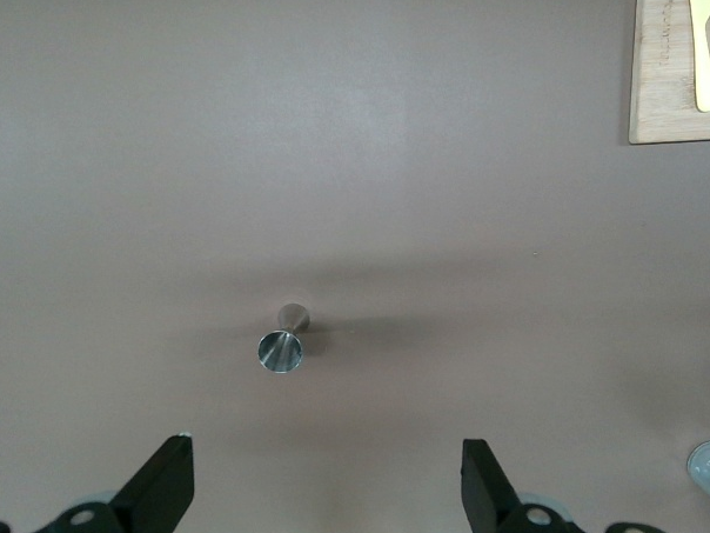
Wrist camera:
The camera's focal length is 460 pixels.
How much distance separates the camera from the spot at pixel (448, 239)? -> 22.7 inches.
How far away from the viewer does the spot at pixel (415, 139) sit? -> 21.7 inches.
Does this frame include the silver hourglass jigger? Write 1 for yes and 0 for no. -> 1
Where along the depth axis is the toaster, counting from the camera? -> No toaster in view, so I can't say.
